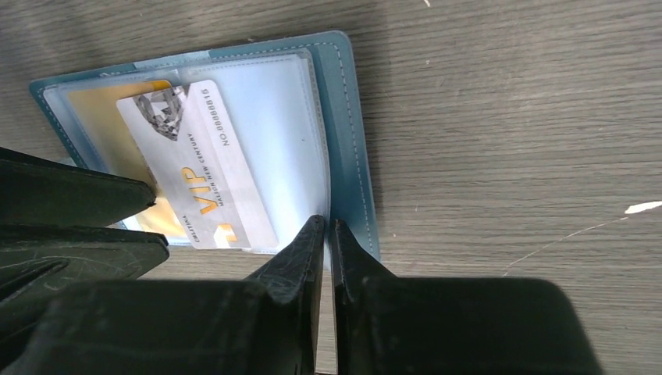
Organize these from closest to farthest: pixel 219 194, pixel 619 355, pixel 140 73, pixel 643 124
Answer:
1. pixel 643 124
2. pixel 140 73
3. pixel 219 194
4. pixel 619 355

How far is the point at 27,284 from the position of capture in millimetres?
119

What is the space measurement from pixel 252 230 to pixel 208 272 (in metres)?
0.066

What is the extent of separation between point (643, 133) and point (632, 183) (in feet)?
0.072

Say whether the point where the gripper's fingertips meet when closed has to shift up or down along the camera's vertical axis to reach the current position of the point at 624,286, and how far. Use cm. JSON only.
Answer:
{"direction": "down", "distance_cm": 3.0}

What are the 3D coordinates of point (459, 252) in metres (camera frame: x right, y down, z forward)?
(0.064, 0.032, 0.170)

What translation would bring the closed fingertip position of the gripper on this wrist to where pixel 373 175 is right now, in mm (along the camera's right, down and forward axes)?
(22, -23, 7)

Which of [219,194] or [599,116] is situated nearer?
[599,116]

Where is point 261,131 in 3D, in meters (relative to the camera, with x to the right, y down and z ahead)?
(-0.030, -0.024, 0.143)

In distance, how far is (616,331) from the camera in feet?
0.584

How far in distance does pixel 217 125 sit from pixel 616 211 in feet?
0.575

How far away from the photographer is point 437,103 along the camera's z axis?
134mm

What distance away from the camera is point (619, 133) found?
0.417ft

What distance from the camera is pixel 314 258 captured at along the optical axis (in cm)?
10.4

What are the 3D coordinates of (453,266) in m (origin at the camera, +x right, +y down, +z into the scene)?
(0.063, 0.041, 0.176)

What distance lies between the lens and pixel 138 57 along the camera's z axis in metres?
0.148

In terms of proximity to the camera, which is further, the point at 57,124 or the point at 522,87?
the point at 57,124

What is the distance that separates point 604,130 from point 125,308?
160 mm

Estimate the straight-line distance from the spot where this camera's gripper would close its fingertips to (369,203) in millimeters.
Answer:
23

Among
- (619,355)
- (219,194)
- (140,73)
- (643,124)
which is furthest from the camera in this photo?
(619,355)

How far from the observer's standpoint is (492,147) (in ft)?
0.457

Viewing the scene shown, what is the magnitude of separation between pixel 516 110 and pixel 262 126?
0.101 m

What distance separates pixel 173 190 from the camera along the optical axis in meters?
0.170

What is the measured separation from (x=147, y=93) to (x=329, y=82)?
0.080 meters

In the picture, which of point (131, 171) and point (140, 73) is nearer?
point (140, 73)

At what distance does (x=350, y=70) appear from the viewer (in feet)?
0.415

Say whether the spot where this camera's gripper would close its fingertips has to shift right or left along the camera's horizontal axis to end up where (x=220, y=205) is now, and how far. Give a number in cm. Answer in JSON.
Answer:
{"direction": "left", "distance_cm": 5.4}
